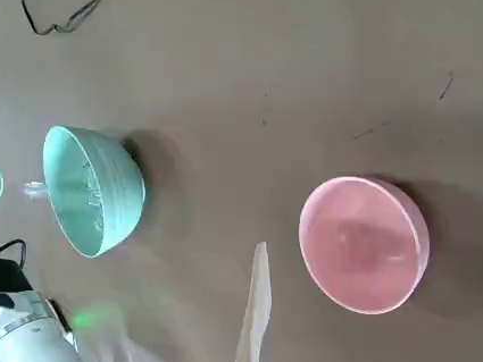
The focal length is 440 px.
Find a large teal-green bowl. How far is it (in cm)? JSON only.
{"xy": [127, 190], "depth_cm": 62.5}
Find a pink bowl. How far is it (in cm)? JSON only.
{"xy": [361, 230], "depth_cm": 41.4}
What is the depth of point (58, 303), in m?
1.173
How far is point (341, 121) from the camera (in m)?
0.408
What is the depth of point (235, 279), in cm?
59.2
